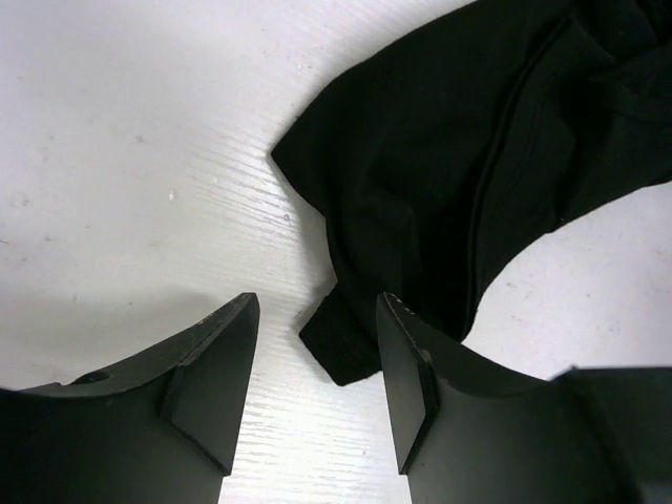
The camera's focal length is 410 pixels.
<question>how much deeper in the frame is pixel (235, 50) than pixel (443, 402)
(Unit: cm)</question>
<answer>10.7 centimetres</answer>
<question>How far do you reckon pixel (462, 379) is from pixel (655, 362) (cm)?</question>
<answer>34.0 centimetres</answer>
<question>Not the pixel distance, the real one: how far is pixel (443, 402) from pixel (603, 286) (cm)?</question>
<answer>27.6 centimetres</answer>
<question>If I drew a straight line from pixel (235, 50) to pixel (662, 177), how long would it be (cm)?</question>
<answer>27.5 centimetres</answer>
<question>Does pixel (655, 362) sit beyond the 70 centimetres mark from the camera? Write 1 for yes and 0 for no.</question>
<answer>0</answer>
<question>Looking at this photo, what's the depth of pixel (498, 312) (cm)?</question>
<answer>24.3 centimetres</answer>
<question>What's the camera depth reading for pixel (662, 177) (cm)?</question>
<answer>26.4 centimetres</answer>
